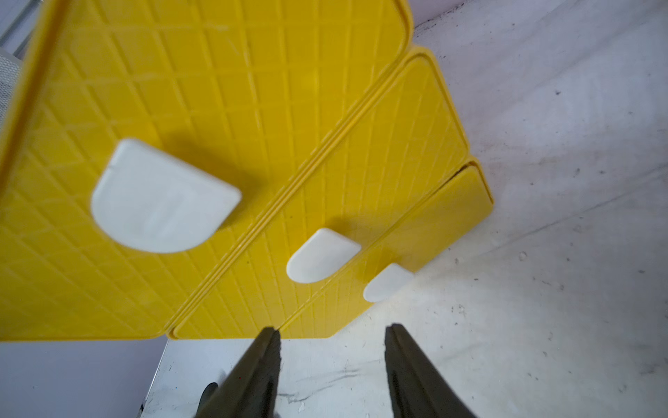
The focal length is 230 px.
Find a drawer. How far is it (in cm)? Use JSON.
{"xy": [458, 206], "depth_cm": 15.2}
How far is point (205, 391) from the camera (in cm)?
30.8
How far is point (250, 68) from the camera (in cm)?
6.5
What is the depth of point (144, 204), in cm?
7.0
